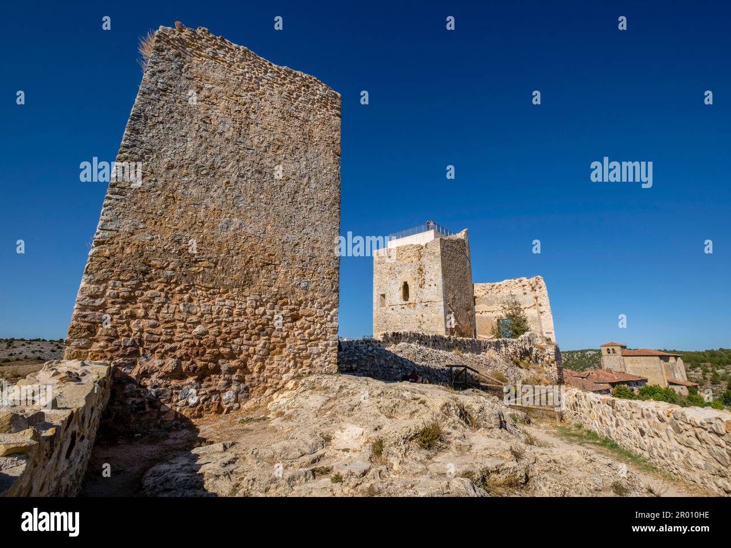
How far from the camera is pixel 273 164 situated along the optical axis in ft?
22.3

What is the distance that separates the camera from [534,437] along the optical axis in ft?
19.3

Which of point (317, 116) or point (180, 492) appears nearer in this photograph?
point (180, 492)

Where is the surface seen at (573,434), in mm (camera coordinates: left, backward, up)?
(-4328, -7587, -3343)

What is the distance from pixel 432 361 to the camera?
12891mm

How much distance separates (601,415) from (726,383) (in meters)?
48.2

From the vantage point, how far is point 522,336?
21.3 meters

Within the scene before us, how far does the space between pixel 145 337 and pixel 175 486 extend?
2755 millimetres

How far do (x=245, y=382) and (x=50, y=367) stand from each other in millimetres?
2496

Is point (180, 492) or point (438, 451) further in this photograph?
point (438, 451)

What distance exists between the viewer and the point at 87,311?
4815mm

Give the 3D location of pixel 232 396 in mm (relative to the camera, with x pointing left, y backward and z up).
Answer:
(2073, -5694, -1920)

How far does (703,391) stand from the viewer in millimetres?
34385

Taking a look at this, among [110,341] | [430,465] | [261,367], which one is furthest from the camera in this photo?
[261,367]

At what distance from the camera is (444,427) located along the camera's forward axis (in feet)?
14.5

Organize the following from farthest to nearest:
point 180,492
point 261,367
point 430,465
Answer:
point 261,367
point 430,465
point 180,492

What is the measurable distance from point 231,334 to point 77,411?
3080 mm

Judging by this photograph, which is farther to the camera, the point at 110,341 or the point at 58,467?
the point at 110,341

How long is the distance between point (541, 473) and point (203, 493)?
3.06 metres

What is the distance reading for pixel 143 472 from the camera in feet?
11.7

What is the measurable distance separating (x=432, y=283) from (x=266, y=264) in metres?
14.3

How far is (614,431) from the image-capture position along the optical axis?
673 cm

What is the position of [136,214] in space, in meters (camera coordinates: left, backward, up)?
(3.35, -5.35, 0.87)
